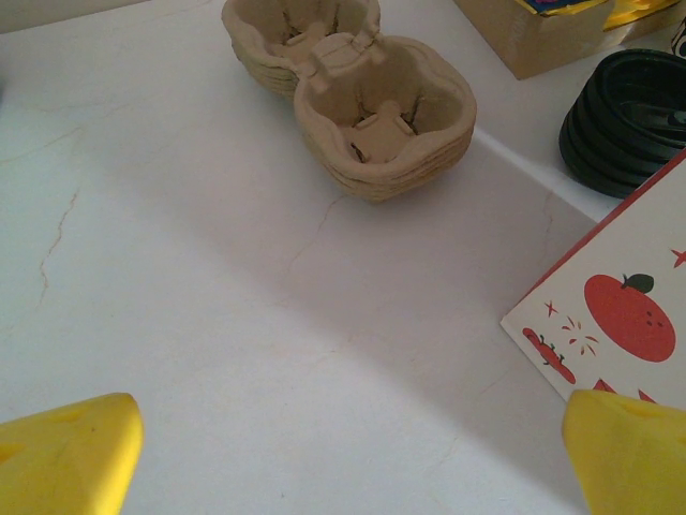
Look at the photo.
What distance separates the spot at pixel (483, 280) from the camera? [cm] 28.7
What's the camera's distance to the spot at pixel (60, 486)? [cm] 7.0
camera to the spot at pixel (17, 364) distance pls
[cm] 28.4
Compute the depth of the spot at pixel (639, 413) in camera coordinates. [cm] 7.7
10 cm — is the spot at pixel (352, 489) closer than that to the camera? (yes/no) No
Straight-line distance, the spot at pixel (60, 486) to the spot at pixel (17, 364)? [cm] 27.7
